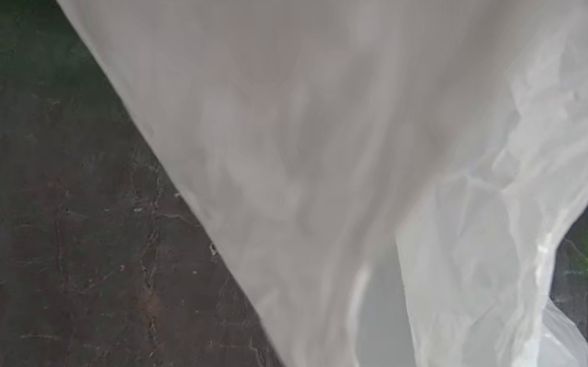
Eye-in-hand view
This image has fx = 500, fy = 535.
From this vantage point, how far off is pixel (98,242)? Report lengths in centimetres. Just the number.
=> 34.3
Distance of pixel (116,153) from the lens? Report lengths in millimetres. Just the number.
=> 372
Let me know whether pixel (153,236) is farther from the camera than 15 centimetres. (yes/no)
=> yes
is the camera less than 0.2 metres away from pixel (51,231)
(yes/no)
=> no
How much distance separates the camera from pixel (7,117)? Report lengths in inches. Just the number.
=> 14.3
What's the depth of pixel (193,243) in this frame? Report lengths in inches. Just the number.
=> 14.1
